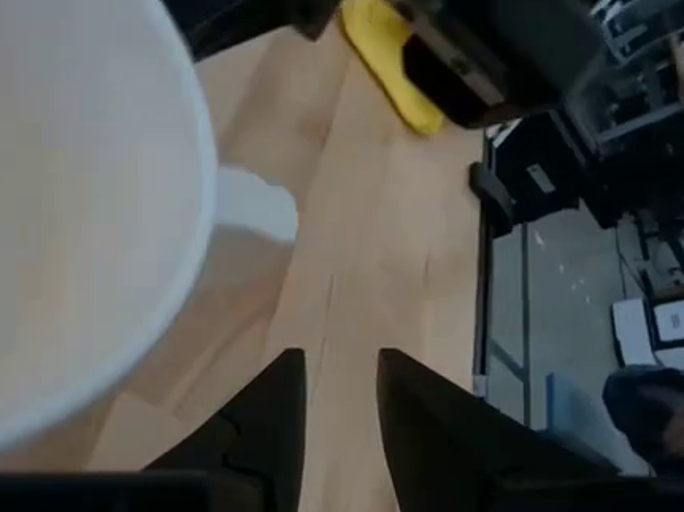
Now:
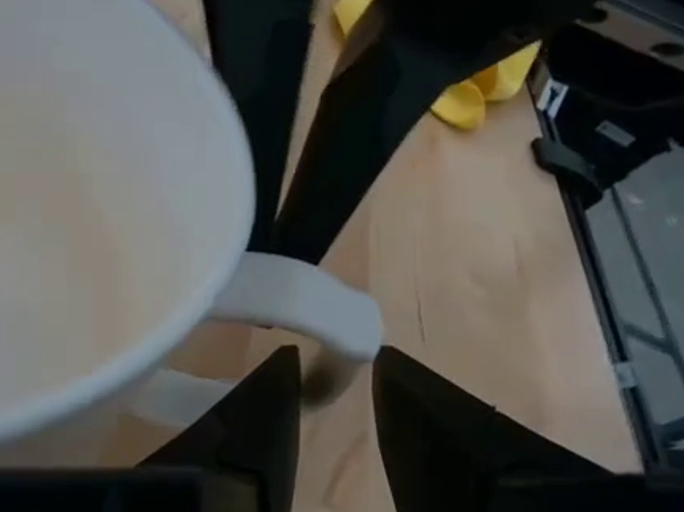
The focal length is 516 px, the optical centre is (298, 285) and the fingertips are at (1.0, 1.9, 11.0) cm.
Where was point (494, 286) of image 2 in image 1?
[401, 280]
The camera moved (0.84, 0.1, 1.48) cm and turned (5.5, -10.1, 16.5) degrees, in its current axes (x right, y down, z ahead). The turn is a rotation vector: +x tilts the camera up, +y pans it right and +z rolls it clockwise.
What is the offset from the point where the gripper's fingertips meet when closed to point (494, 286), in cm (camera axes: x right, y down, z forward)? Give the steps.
In image 1: (401, 280)
Lens distortion: small
With the camera's turn undone = (401, 280) rotated by (-5.5, 10.1, -16.5) degrees = (500, 286)
Disparity in x = 500 - 494 = 6 px, too small to triangulate
Depth: about 25.4 cm
Right of the camera = (x - centre x) * depth / focal length = (494 - 298) * 25.4 / 516 = 9.6 cm
Down from the camera = (y - centre y) * depth / focal length = (286 - 285) * 25.4 / 516 = 0.0 cm
From the fingertips = (right, down, depth) - fingertips = (9.6, 0.0, 25.4) - (1.0, 1.9, 11.0) = (8.6, -1.9, 14.4) cm
Is that point where the fingertips would close? no
